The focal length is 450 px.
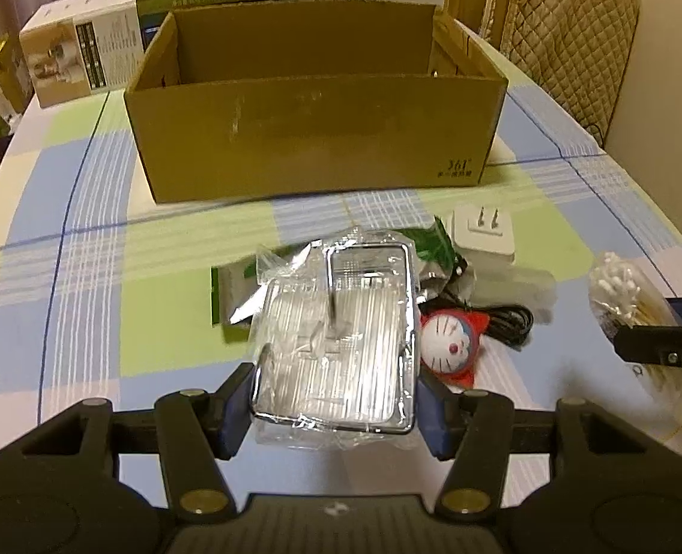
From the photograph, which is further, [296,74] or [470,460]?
[296,74]

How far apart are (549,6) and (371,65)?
0.506 meters

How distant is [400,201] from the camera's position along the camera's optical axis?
0.437 meters

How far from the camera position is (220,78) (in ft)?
1.722

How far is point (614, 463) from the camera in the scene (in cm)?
6.3

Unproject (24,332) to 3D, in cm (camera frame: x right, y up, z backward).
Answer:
(-27.5, -5.1, -31.8)

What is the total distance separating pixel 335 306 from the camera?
0.498 feet

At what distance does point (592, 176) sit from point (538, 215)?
133 mm

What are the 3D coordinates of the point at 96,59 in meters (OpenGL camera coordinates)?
(-0.345, 0.304, -0.510)

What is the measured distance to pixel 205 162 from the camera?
384 millimetres

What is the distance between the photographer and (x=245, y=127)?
361mm

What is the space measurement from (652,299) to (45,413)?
39.8cm

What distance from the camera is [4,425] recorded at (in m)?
0.263

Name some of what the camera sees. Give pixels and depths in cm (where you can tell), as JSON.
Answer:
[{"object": "open cardboard box", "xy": [313, 137], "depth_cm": 37.8}, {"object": "smaller white box", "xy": [75, 50], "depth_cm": 48.6}, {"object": "black cable", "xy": [505, 320]}, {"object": "small round cartoon-cat toy", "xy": [451, 347], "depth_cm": 28.7}, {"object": "quilted chair cover", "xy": [568, 35], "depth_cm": 77.9}]

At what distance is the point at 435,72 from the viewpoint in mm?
525

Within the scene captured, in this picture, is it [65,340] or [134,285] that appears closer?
[65,340]

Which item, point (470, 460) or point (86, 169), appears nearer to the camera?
point (470, 460)

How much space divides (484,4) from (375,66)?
1.421ft
